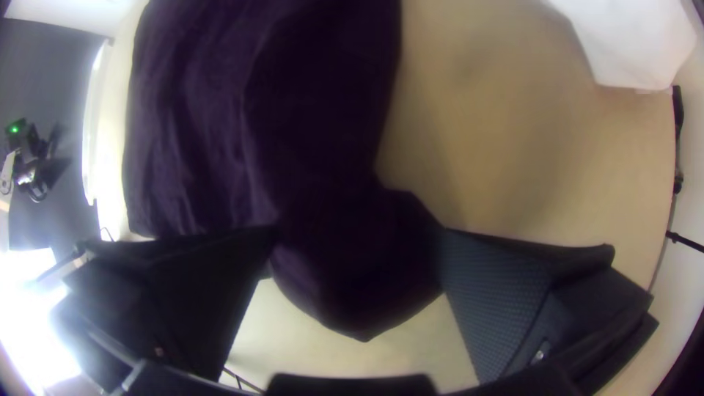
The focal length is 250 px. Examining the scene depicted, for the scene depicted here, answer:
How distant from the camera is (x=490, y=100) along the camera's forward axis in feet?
0.548

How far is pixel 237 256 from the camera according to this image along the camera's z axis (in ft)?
0.249

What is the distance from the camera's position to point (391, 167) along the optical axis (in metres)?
0.193

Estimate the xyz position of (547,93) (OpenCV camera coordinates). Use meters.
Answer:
(0.155, -0.059, 0.150)

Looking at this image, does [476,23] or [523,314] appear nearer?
[523,314]

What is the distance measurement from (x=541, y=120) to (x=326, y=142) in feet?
0.548

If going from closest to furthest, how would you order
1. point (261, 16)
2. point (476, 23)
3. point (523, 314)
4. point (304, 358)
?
point (523, 314) < point (476, 23) < point (261, 16) < point (304, 358)

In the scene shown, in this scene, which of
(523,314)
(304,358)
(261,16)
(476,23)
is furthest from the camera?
(304,358)

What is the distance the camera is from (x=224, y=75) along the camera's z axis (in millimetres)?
216

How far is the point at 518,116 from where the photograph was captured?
0.160 metres

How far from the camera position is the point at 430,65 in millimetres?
180

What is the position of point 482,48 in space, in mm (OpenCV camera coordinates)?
(104, -95, 165)

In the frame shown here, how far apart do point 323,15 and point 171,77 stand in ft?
0.731

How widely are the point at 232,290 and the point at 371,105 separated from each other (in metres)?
0.143

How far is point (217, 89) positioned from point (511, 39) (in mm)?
274

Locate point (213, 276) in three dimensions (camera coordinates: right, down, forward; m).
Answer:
(-0.042, 0.032, 0.062)

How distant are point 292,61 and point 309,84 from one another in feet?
0.083

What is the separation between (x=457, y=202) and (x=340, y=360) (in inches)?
8.25

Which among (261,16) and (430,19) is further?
(261,16)

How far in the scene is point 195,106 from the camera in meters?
0.230

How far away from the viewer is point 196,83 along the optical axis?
23.1 centimetres

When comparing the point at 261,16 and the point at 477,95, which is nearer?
the point at 477,95

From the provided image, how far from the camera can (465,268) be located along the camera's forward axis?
7.5 centimetres
